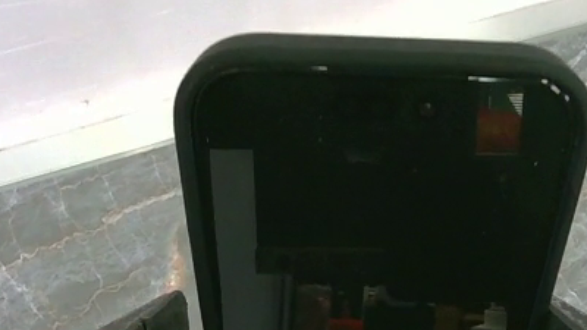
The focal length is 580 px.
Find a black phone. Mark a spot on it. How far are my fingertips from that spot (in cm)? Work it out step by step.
Where the fingertips would meet: at (352, 305), depth ≈ 14.9 cm
Black phone: at (382, 187), depth ≈ 10.5 cm
Ahead = object depth − fingertip depth = 10.5 − 14.9 = -4.4 cm
Right of the fingertips ≈ 0.6 cm
Down from the fingertips ≈ -2.7 cm
Total distance = √(ahead² + right² + down²) = √((-4.4)² + 0.6² + (-2.7)²) = 5.2 cm
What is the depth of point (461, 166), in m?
0.103
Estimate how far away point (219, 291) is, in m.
0.118
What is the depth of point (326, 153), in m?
0.101
